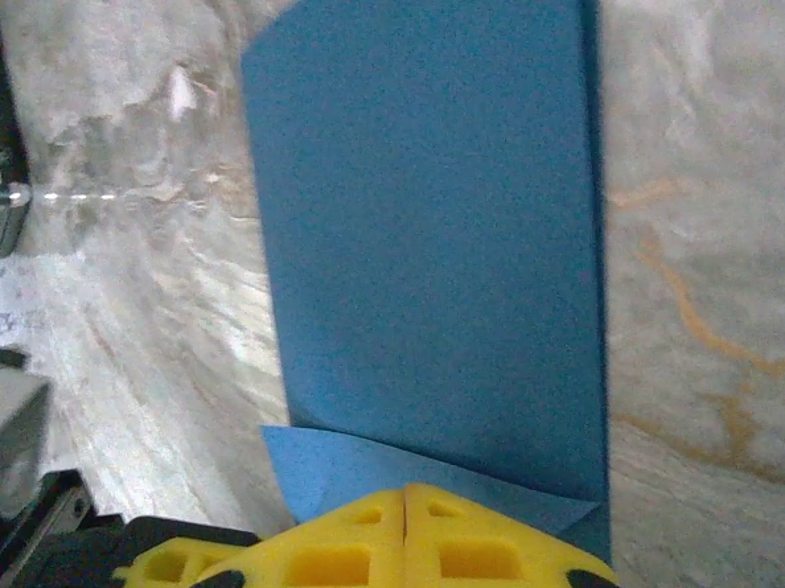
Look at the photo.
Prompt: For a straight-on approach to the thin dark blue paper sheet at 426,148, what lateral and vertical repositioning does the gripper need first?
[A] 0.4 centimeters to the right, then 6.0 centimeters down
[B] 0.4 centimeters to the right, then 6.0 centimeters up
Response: B

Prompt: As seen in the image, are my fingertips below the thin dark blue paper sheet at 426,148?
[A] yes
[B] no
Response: A

